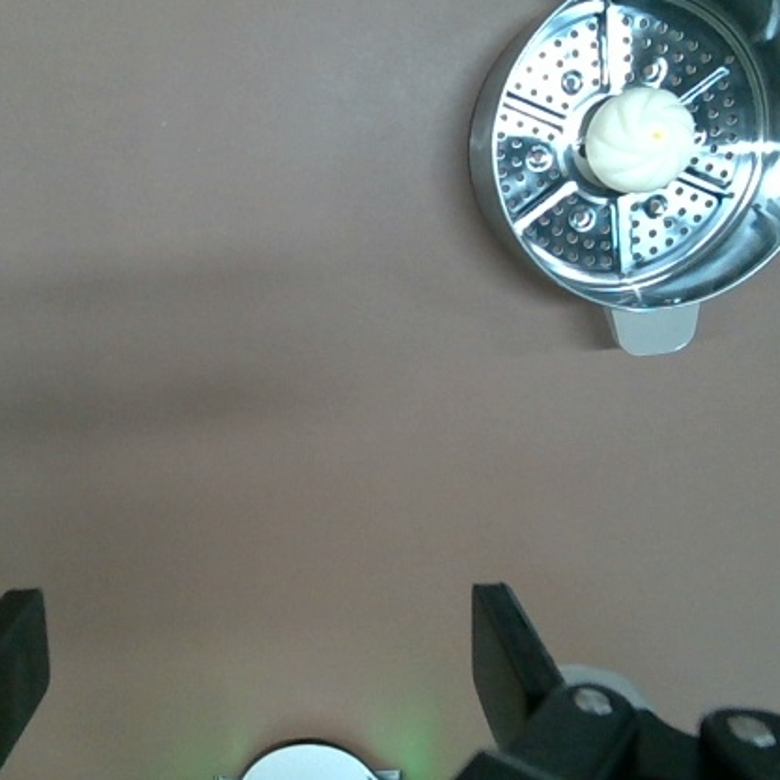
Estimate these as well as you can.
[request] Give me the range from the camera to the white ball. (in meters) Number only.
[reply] 0.527
